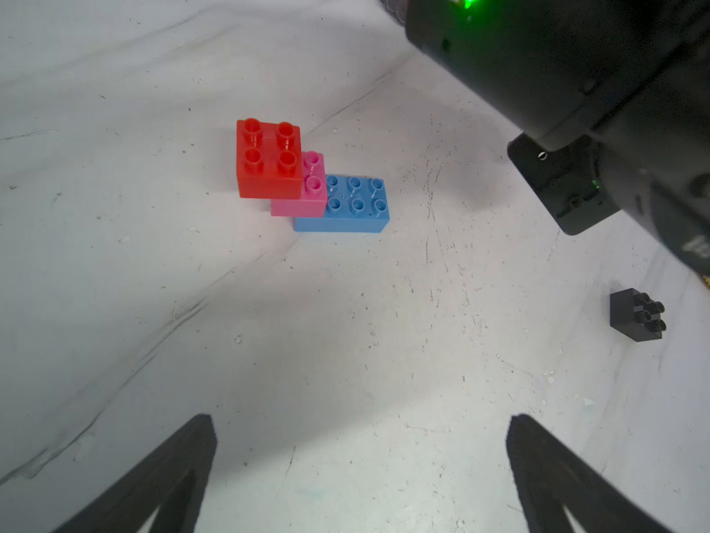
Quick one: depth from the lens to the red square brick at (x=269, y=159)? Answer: It's 151 millimeters away.
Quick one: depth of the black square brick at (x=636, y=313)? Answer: It's 244 millimeters away.
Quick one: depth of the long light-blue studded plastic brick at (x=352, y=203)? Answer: It's 197 millimeters away.
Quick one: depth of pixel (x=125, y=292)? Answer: It's 166 millimeters away.
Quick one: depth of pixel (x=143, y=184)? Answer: It's 187 millimeters away.
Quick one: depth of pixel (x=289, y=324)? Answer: It's 184 millimeters away.
